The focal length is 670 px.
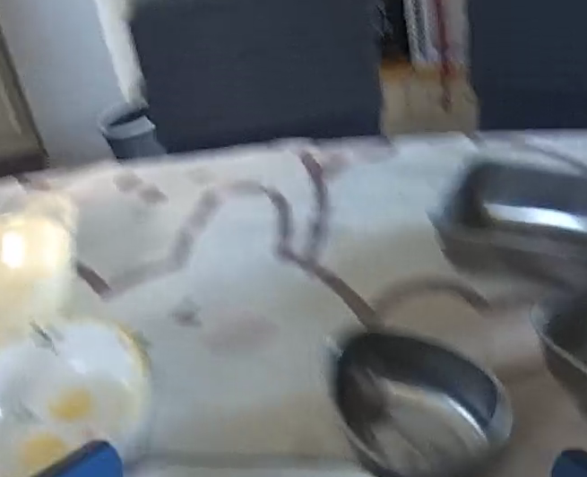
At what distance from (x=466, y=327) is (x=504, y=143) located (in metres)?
0.264

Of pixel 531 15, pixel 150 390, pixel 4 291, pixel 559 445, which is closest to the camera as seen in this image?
pixel 559 445

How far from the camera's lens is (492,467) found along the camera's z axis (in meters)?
0.341

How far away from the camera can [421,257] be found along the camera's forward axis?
1.661ft

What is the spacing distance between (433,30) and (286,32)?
1166 mm

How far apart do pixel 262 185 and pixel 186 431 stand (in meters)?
0.293

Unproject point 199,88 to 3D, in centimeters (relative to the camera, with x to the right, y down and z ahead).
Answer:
(-15.4, -24.5, 106.0)

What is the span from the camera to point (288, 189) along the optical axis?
24.58 inches

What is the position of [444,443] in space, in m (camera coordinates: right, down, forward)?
(0.086, 0.117, 0.361)

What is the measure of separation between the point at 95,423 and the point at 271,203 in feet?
0.897

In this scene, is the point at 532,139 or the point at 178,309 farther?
the point at 532,139

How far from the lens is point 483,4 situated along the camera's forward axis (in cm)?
98.8

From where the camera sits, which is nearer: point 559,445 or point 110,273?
point 559,445

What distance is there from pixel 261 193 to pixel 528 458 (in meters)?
0.369

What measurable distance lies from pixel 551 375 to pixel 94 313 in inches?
13.99

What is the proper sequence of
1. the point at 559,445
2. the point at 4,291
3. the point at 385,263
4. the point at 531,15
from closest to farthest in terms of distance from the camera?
the point at 559,445 → the point at 385,263 → the point at 4,291 → the point at 531,15

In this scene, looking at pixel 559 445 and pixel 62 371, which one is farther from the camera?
pixel 62 371

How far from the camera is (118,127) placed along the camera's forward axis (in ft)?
7.321

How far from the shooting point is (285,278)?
51.9cm

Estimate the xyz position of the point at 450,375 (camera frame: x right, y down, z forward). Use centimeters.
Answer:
(9.4, 8.1, 38.5)

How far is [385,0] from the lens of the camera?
79.75 inches

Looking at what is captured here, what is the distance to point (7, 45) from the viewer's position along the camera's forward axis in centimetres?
229.3

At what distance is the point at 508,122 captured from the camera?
1.102 meters
